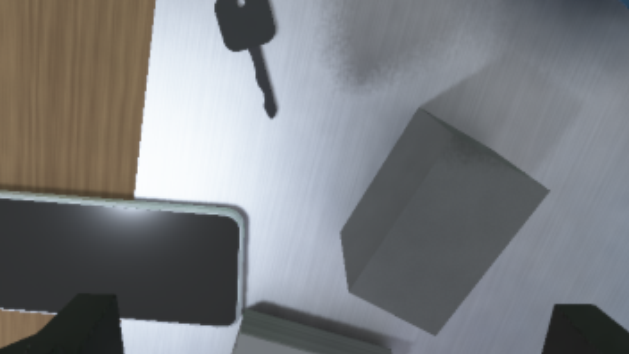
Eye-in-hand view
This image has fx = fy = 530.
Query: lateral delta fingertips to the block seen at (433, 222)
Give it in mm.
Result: 45 to the right
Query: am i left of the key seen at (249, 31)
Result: no
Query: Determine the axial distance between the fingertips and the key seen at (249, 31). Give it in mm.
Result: 153
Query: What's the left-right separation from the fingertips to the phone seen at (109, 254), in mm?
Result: 109 to the left
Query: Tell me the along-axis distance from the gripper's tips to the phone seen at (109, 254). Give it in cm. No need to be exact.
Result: 15
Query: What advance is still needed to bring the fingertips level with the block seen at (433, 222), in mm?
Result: 86
